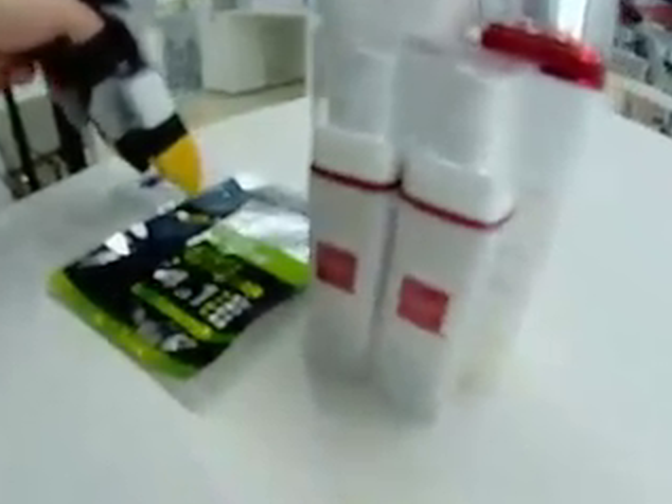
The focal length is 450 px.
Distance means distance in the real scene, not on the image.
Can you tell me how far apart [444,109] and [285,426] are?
116 millimetres

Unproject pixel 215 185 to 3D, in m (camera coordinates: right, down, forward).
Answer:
(-0.081, -0.048, 0.298)

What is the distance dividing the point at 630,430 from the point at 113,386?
0.22 metres

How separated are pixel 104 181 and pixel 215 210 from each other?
0.13 m

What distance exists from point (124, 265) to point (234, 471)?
0.13m

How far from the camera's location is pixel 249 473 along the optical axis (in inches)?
5.17

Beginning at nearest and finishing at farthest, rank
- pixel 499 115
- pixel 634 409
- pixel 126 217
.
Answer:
pixel 499 115 < pixel 634 409 < pixel 126 217

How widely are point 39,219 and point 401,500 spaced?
0.973ft

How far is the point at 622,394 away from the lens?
16.9cm

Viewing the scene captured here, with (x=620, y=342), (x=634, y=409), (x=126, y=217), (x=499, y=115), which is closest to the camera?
(x=499, y=115)

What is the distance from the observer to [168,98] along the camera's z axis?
228 mm

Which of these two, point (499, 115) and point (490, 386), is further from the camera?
point (490, 386)

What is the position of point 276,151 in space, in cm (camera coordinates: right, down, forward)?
(-4.8, -8.5, 36.7)

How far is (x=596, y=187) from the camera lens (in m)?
0.38

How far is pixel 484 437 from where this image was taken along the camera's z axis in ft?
0.49

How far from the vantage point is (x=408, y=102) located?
112mm

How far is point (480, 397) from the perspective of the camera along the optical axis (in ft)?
0.54

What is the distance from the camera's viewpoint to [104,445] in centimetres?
13.3

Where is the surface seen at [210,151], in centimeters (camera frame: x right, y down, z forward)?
(-10.4, -8.9, 36.7)

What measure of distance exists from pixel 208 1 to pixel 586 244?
3.59m

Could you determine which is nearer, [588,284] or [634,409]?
[634,409]

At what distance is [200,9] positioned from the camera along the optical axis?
3.05 metres

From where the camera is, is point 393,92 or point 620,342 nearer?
point 393,92
